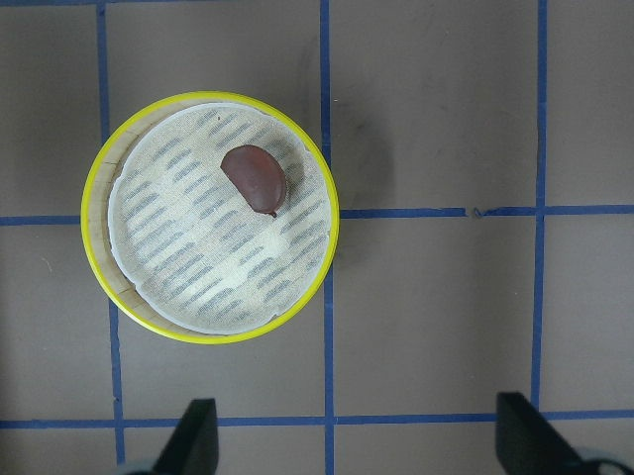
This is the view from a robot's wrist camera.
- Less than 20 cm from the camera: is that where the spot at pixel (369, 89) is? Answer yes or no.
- No
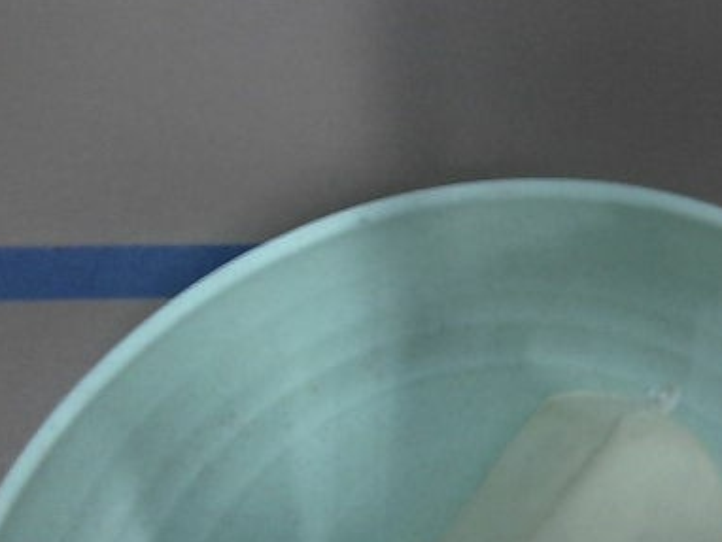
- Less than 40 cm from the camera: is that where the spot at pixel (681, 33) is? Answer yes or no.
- Yes
